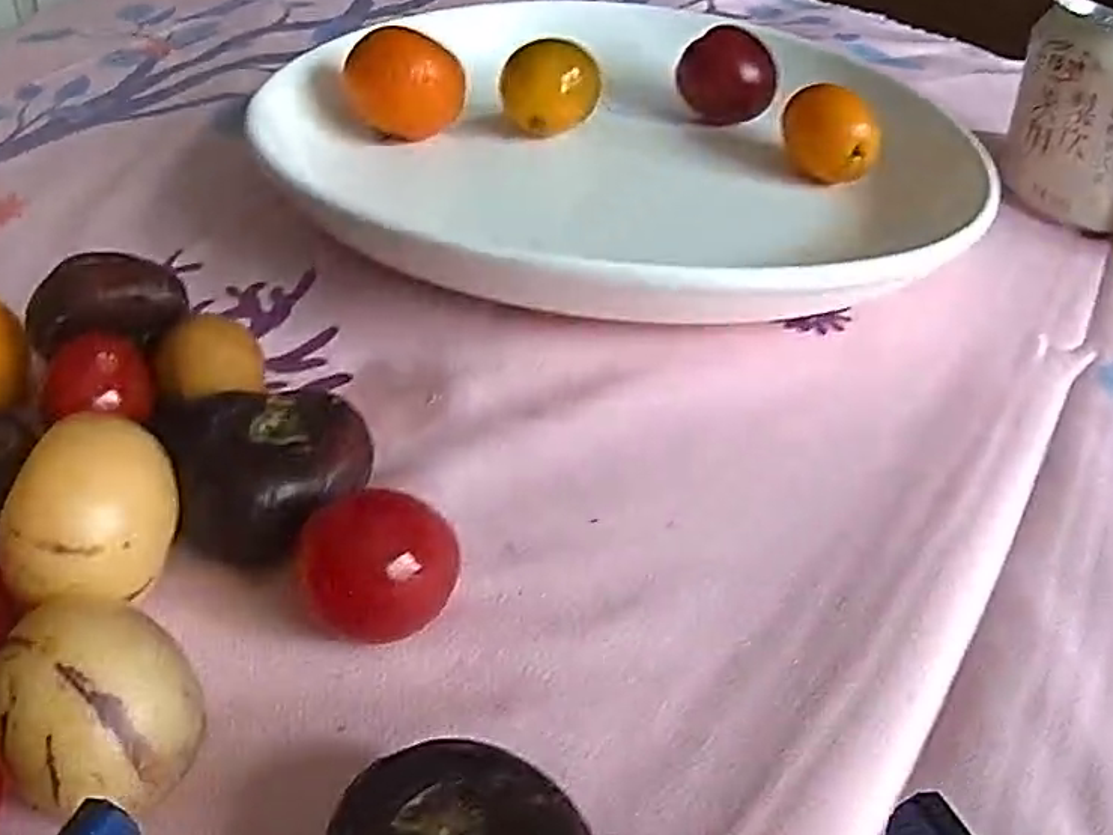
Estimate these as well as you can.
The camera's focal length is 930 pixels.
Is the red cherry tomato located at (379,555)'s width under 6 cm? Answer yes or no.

yes

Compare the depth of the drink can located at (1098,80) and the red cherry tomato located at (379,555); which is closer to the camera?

That's the red cherry tomato.

